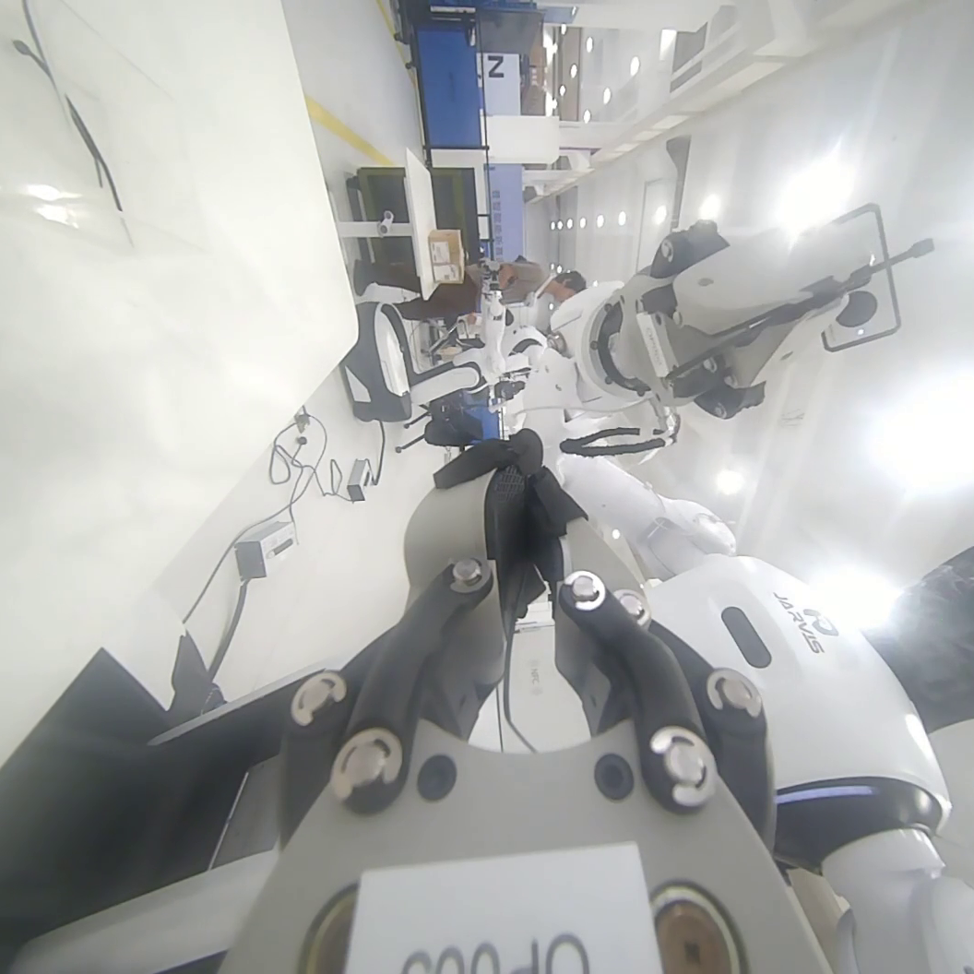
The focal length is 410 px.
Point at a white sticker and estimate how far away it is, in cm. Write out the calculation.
Position in the image: (573, 911)
Endpoints: (356, 908), (649, 908)
Size in pixels = 649 - 356 = 293 px
Real size ≈ 3.4 cm
Depth = focal length * real size / size in pixels = 410 * 3.4 / 293 = 4.8 cm
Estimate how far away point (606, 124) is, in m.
5.58
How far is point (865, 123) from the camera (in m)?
3.58
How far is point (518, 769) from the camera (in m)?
0.06
